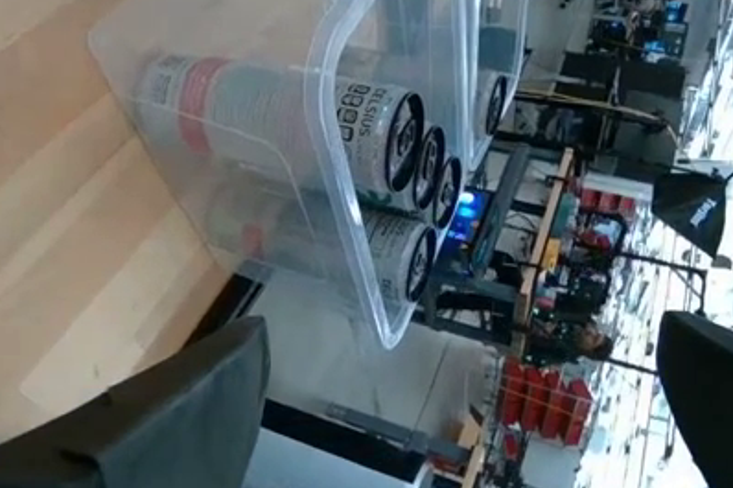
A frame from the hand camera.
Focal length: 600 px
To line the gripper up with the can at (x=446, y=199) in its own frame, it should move 0.025 meters to the right and 0.065 meters down.
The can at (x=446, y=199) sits 0.316 meters from the gripper's fingertips.
